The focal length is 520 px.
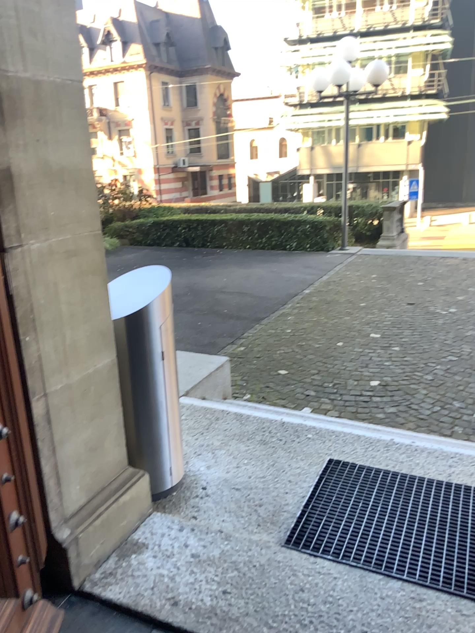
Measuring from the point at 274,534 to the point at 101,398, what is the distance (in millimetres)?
918

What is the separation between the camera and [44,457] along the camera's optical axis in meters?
1.82

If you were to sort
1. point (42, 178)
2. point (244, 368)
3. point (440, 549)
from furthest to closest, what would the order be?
point (244, 368)
point (440, 549)
point (42, 178)

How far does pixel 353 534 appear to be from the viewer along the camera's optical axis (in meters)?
2.15

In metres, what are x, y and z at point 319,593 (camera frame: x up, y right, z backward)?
(-1.01, 0.29, -1.86)

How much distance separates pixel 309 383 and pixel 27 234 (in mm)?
3468

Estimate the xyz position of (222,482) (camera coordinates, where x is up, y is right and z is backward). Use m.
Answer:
(-0.85, -0.07, -2.59)

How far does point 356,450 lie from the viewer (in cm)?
284

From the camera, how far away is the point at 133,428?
2344 millimetres

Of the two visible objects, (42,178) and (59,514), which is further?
(59,514)

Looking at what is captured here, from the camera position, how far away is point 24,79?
1.61 m

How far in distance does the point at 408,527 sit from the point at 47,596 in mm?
1430

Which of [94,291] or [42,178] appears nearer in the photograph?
[42,178]

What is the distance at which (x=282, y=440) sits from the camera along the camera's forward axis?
2.96m

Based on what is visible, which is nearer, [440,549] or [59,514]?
[59,514]

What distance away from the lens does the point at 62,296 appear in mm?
1846

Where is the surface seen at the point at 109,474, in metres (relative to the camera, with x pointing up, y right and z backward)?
(-0.70, -0.54, -2.21)

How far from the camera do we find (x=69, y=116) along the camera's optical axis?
1.82 meters

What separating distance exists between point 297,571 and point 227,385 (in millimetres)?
2644

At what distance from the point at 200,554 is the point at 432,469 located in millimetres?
1249

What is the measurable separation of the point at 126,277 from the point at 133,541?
3.88 feet

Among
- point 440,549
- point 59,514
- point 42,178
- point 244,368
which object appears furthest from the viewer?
point 244,368

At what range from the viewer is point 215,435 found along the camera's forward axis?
3031mm
